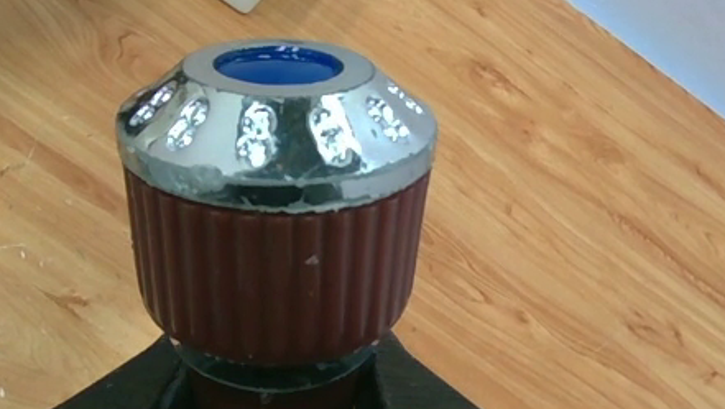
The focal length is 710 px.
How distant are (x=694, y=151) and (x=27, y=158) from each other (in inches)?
22.09

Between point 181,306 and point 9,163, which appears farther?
point 9,163

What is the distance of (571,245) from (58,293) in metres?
0.365

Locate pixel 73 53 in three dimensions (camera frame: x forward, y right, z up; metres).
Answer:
(0.436, -0.183, 0.095)

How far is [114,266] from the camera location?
387 millimetres

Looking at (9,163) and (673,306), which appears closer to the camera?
(9,163)

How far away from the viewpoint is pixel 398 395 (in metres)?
0.091

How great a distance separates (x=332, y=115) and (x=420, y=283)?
0.398 metres

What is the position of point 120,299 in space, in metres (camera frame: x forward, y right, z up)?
(0.380, -0.134, -0.053)

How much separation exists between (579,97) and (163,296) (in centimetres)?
59.0

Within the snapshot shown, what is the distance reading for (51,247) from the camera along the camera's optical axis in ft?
1.235

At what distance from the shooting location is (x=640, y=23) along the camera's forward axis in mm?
688

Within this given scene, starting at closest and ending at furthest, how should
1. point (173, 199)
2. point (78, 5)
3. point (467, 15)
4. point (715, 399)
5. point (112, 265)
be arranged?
point (173, 199) < point (112, 265) < point (78, 5) < point (715, 399) < point (467, 15)

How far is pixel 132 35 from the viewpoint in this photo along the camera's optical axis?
46.1cm

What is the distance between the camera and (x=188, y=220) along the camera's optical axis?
7.7 centimetres

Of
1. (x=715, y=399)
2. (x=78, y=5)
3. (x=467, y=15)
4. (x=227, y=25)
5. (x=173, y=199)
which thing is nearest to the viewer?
(x=173, y=199)

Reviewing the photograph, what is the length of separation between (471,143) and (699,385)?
0.807 ft

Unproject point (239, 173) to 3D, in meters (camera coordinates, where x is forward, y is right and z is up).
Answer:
(0.074, -0.013, 0.003)

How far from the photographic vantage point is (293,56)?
95 millimetres

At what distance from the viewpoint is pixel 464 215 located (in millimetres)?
512

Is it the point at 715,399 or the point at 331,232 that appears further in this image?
the point at 715,399

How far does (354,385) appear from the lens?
0.330 feet
